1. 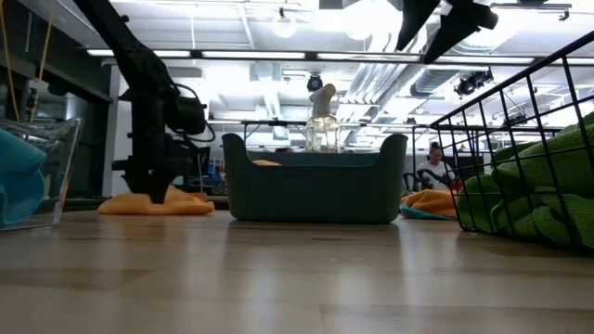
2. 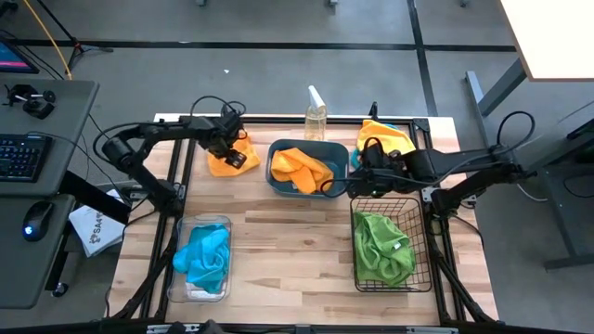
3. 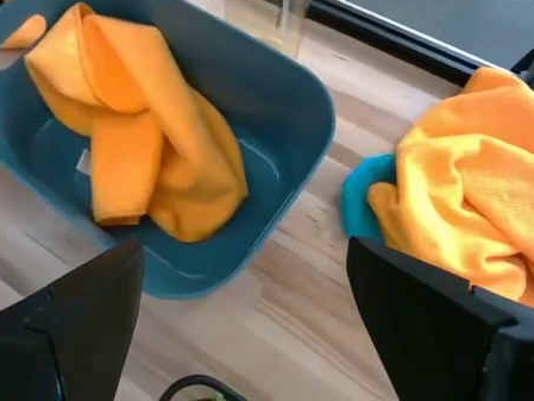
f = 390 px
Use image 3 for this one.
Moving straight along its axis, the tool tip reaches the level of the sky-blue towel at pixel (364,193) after 23.0 centimeters.
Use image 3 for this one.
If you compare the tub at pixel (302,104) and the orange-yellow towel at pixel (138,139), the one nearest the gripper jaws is the tub.
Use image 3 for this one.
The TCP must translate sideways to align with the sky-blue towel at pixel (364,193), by 12.5 centimeters right.
